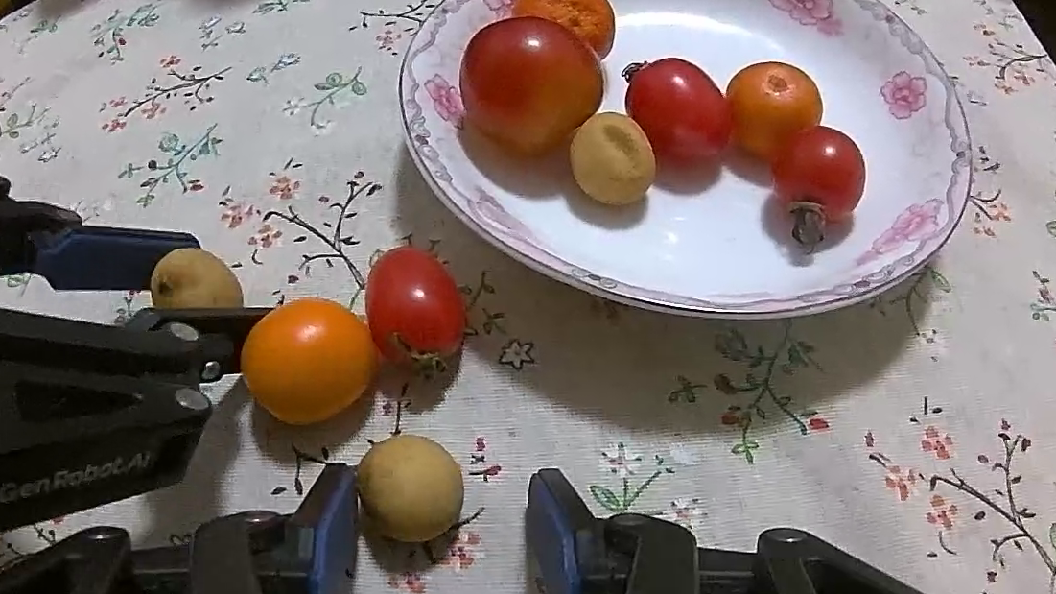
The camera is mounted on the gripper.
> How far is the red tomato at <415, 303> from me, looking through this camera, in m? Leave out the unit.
0.182
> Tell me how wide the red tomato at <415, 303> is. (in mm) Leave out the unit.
26
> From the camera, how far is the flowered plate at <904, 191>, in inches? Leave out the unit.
7.3
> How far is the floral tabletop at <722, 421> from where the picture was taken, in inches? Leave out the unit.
6.9
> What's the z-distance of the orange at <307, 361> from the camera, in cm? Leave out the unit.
17.5
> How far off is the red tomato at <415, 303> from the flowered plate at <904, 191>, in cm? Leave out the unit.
15.2
